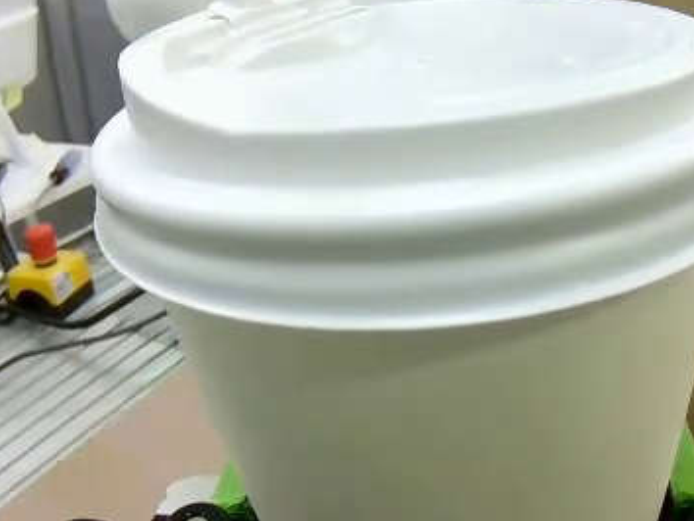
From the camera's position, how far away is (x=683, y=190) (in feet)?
0.201

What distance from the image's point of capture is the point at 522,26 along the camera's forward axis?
8.3cm

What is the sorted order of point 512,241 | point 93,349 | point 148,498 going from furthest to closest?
1. point 93,349
2. point 148,498
3. point 512,241

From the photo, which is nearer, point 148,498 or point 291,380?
point 291,380

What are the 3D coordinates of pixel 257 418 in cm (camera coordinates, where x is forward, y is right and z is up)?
(8.1, -1.0, -1.8)

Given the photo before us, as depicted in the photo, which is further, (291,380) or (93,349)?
(93,349)

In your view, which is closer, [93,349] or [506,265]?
[506,265]

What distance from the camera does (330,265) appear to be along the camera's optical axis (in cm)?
6.2

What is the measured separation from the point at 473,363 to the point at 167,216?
32 mm

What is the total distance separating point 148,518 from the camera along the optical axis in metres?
0.307

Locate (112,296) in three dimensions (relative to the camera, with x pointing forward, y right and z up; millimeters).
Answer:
(830, -281, -45)

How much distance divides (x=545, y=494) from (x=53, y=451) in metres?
0.596

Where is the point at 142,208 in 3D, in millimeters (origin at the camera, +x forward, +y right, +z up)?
(68, -20, 5)

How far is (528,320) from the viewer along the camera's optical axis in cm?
6.4

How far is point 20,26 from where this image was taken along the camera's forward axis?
41.50 inches

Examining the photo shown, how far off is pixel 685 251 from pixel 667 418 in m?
0.031

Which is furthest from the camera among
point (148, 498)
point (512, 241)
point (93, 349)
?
point (93, 349)

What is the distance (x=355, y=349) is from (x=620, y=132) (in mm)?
32

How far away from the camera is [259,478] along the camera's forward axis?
0.091 m

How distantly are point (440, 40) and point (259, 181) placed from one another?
0.105 feet

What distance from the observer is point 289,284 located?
64 mm

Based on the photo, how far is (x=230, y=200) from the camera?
64mm
